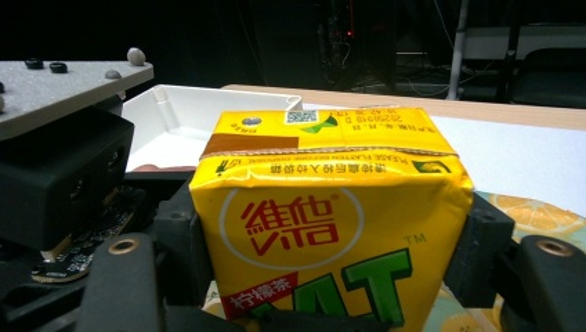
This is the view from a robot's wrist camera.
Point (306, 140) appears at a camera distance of 0.076 m.
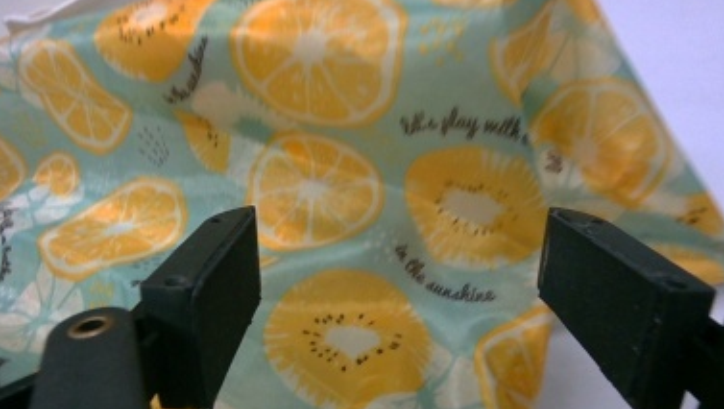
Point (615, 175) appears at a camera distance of 0.150 m.
